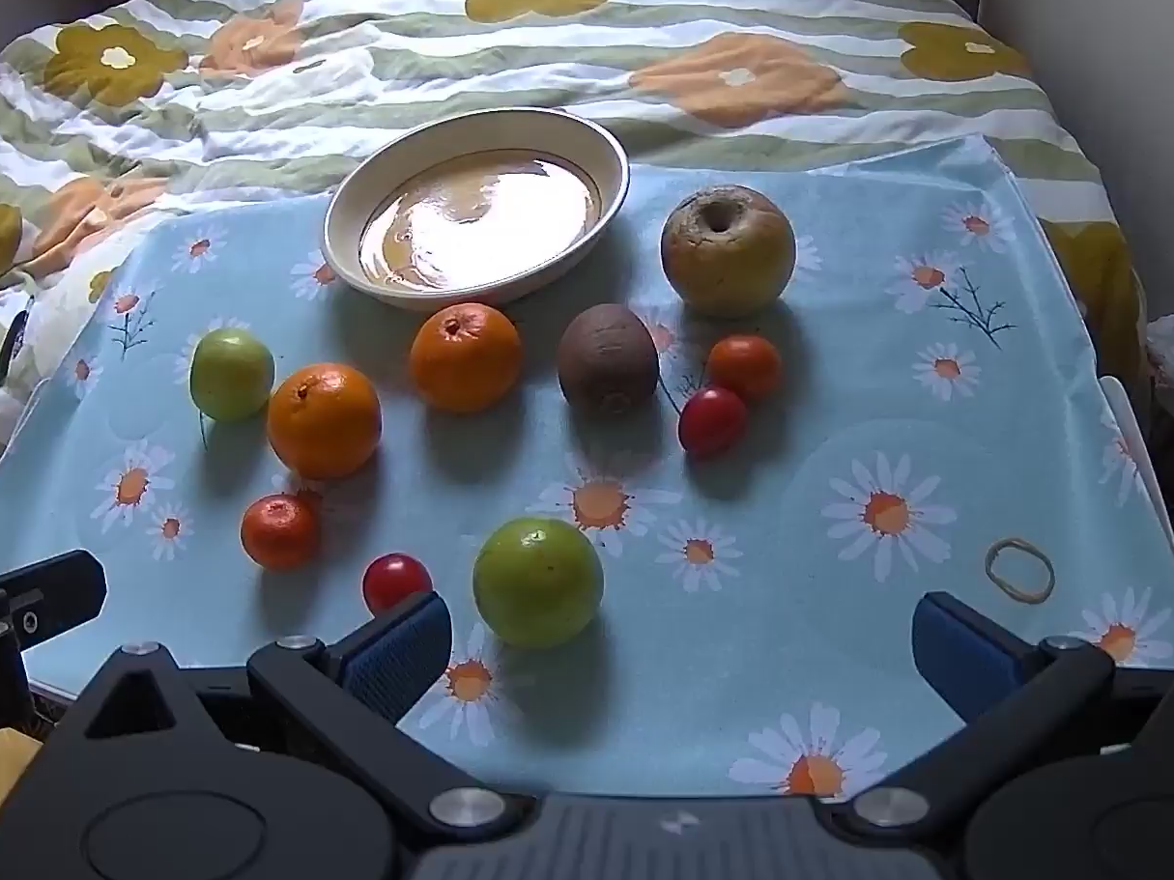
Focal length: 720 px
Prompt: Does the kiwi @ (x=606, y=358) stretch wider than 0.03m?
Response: yes

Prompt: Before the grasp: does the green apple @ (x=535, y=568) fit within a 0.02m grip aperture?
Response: no

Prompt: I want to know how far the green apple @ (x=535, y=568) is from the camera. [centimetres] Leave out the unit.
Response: 26.7

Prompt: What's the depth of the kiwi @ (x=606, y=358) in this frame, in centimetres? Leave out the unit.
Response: 34.0

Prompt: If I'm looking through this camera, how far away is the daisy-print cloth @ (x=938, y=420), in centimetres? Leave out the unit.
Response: 35.9

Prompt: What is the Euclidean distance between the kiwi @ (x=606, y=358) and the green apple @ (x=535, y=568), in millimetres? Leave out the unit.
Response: 115

